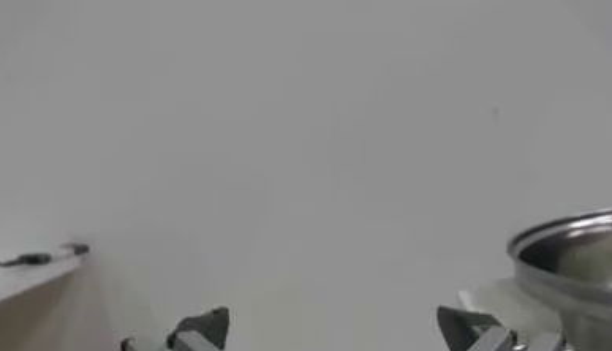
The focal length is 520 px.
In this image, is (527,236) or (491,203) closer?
(527,236)

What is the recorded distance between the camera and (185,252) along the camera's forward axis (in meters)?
0.682

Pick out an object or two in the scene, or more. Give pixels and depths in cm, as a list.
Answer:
- plain white wall (318, 73): 65.4 cm

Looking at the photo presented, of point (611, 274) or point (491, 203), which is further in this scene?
point (491, 203)

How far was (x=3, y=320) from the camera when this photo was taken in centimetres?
70.7

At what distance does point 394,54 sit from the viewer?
644 millimetres

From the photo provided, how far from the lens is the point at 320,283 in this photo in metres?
0.669

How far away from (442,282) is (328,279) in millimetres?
144

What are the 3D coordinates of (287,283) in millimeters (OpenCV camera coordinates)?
(-25, 141, 673)

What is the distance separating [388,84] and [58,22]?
430mm

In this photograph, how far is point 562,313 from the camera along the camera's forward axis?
284 mm

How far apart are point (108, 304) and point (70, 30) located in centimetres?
36.3

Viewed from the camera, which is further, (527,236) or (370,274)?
(370,274)

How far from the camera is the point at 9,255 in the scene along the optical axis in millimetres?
704

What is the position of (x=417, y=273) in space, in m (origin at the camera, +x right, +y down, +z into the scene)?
(0.142, 0.123, 0.657)

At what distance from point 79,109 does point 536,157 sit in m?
0.581

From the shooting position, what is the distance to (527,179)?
2.090 feet

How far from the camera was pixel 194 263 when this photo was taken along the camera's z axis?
2.239ft
